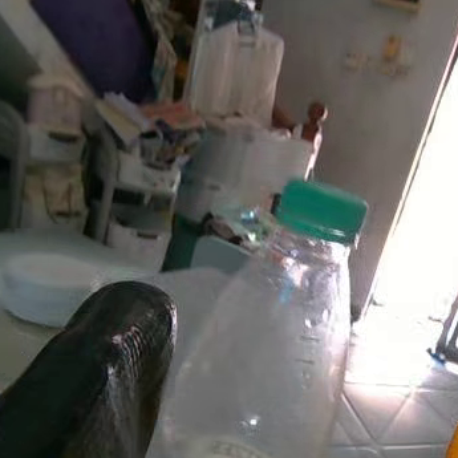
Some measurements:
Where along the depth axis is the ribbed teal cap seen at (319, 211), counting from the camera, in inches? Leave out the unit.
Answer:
7.1
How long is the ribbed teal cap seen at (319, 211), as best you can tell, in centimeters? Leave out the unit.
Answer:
2.9
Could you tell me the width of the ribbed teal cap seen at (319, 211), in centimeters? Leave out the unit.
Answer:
1.7
